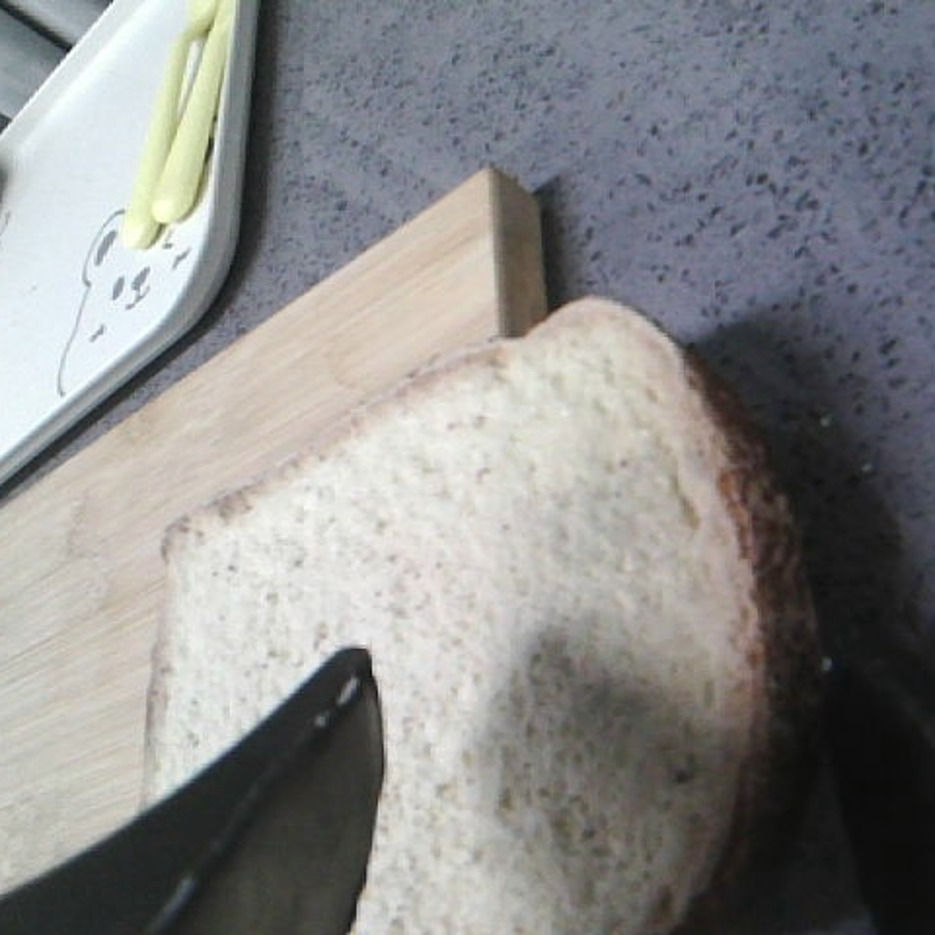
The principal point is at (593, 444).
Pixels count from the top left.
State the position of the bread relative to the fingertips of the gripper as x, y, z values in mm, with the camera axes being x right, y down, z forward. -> [-9, -19, 25]
